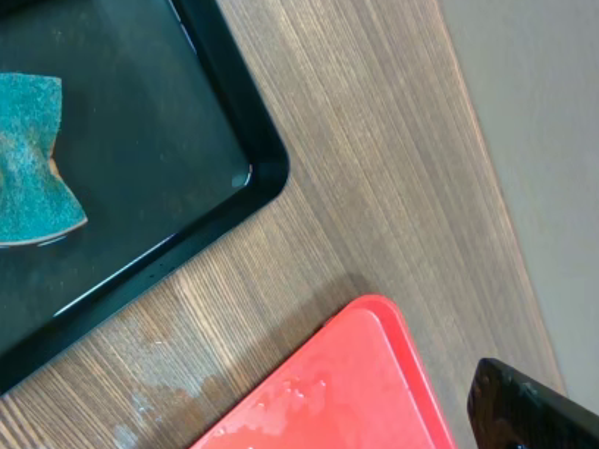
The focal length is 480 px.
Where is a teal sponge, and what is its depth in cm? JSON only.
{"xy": [8, 103], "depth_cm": 25.2}
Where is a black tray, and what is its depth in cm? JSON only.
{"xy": [100, 18], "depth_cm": 30.5}
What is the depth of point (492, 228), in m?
0.53
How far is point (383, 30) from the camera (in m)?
0.44
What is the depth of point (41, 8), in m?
0.29
